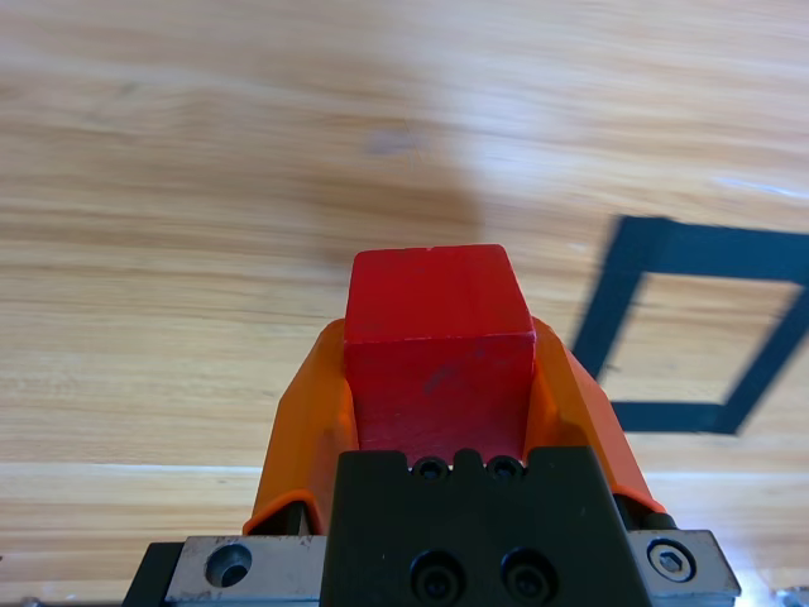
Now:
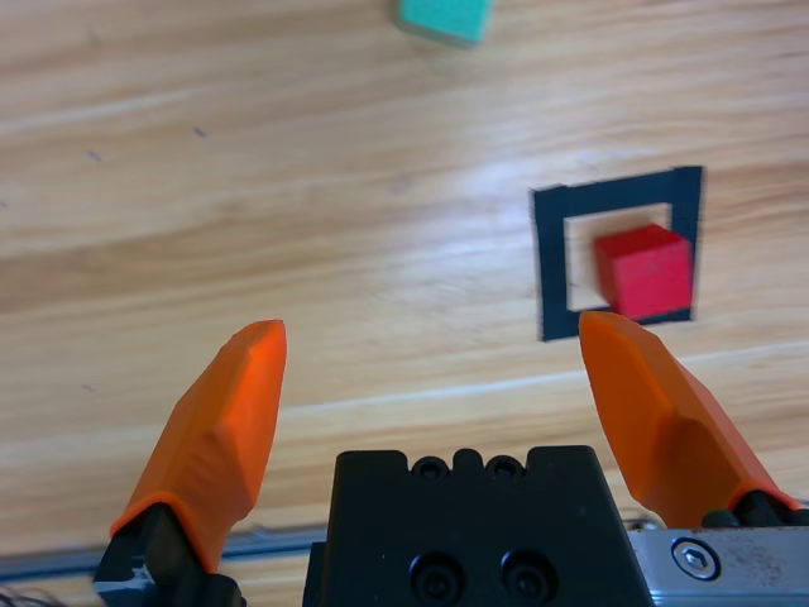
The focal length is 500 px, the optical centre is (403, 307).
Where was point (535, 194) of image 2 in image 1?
[624, 221]
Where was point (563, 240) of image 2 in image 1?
[626, 304]
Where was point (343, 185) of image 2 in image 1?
[271, 108]
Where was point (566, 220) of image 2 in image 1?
[647, 275]
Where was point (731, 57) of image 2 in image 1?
out of view
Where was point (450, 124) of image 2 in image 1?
[529, 45]
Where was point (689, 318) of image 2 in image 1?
[734, 432]
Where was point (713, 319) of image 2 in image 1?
[759, 437]
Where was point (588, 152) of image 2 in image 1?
[735, 174]
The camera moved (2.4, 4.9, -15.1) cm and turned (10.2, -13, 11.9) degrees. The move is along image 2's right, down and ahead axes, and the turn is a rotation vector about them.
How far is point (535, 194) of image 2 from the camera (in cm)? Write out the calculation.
Same point in image 1: (624, 221)
Lens distortion: small
Corrected for the turn = (624, 221) rotated by (-10.2, 13, -11.9) degrees = (752, 244)
Disparity in x = 752 - 535 = 217 px
Pixels from centre = 752 - 403 = 349 px
Depth = (focal length × move right - pixels from centre × move ahead) / disparity = (500 × 2.4 - 349 × (-15.1)) / 217 = (1200 - (-5269.9)) / 217 = 6469.9 / 217 = 29.8 cm
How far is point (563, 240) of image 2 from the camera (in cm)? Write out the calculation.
Same point in image 1: (626, 304)
Lens distortion: small
Corrected for the turn = (626, 304) rotated by (-10.2, 13, -11.9) degrees = (785, 333)
Disparity in x = 785 - 563 = 222 px
Pixels from centre = 785 - 403 = 382 px
Depth = (focal length × move right - pixels from centre × move ahead) / disparity = (500 × 2.4 - 382 × (-15.1)) / 222 = (1200 - (-5768.2)) / 222 = 6968.2 / 222 = 31.4 cm
